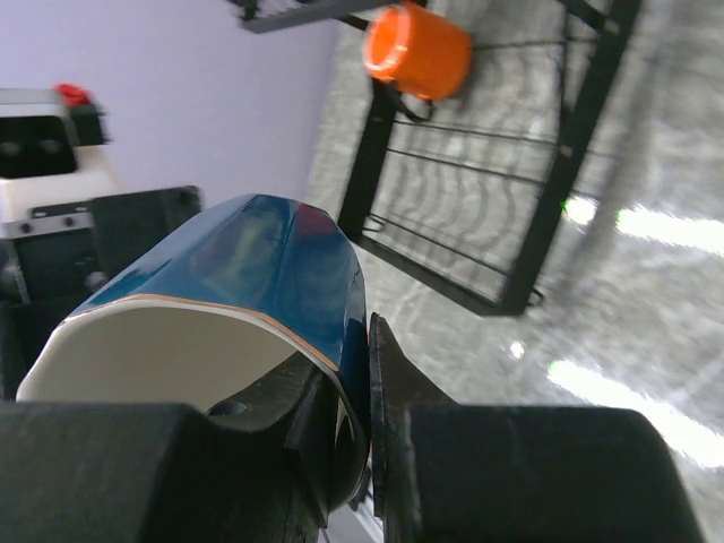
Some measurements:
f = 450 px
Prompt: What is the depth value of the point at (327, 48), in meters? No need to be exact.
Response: roughly 0.79 m

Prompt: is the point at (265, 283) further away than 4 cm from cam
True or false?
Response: true

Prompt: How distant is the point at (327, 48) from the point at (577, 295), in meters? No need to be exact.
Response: roughly 0.64 m

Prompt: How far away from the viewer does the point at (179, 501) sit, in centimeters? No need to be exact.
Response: roughly 3 cm

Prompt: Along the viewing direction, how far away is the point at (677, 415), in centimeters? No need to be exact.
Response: roughly 32 cm

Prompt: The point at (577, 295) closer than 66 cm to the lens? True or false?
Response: true

